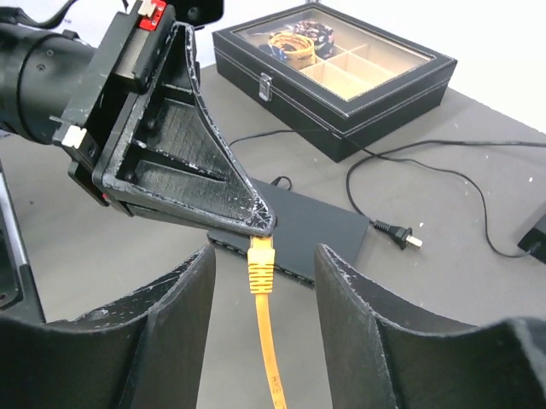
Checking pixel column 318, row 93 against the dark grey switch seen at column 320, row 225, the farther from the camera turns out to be pixel column 318, row 93.
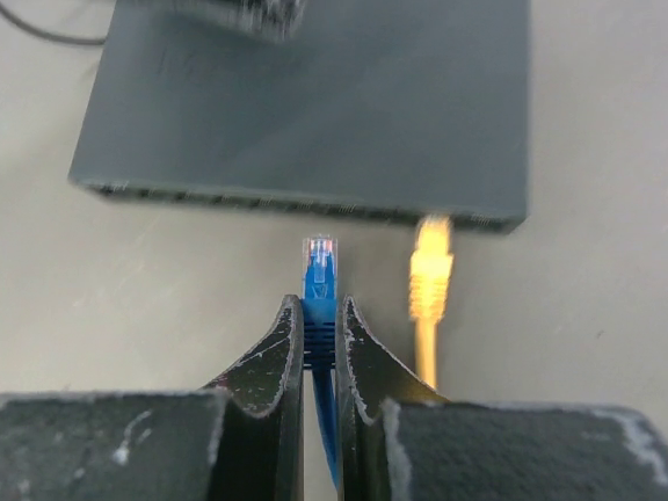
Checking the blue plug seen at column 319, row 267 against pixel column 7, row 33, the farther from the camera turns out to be pixel column 7, row 33.
